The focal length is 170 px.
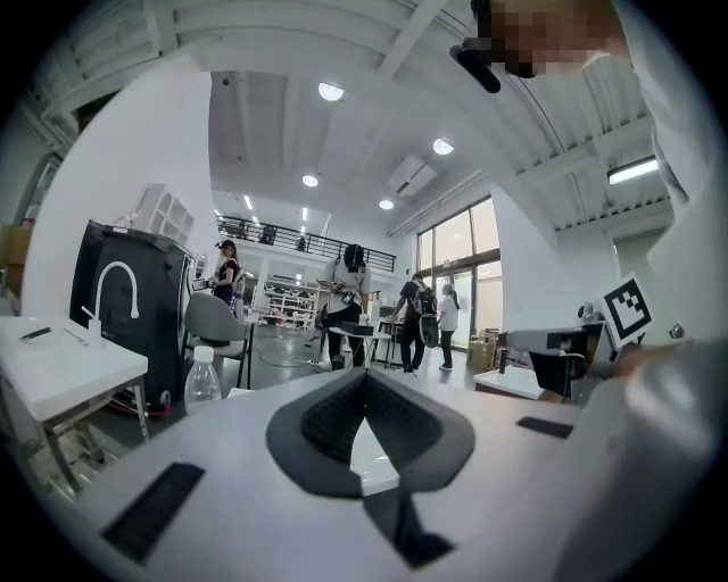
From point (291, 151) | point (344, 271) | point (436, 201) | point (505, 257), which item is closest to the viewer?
point (344, 271)

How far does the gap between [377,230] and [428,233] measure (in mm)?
2175

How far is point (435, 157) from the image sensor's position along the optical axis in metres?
4.235

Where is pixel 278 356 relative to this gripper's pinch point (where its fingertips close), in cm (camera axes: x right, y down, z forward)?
(-134.3, 102.3, 227.3)

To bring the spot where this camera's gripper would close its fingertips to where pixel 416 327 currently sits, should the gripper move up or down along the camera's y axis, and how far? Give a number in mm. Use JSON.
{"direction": "down", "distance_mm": 531}

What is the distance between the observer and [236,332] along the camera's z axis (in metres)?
0.906

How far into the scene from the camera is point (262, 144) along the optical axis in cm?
357.5

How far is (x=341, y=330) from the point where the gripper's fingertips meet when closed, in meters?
1.218

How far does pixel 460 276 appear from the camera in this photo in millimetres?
4801

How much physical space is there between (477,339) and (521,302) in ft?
4.093

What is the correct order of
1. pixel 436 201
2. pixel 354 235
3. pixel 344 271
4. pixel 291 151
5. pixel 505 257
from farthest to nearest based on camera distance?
pixel 354 235
pixel 436 201
pixel 291 151
pixel 505 257
pixel 344 271

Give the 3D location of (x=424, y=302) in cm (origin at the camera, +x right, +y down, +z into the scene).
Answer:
(83.0, 22.0, 227.7)

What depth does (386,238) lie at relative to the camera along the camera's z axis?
738.0cm

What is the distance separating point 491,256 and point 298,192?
6286 mm

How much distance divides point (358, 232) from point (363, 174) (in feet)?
7.791

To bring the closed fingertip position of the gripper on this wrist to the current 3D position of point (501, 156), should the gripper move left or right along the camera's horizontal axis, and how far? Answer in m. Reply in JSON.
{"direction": "right", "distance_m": 1.370}

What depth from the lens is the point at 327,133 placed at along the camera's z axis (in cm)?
370.1

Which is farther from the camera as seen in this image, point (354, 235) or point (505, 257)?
point (354, 235)

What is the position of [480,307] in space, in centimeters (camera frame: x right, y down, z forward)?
(308.5, 54.7, 403.8)

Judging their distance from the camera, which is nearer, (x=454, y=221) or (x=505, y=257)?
(x=505, y=257)

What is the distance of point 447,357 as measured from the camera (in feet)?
9.290

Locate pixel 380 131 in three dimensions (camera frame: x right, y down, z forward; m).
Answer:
(0.434, -4.237, 3.692)

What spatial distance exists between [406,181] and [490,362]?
5.088m

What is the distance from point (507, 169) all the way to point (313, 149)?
194.27 inches

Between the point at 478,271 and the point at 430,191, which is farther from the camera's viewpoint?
the point at 430,191

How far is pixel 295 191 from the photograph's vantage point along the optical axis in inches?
203.34

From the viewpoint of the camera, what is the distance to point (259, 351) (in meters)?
2.428
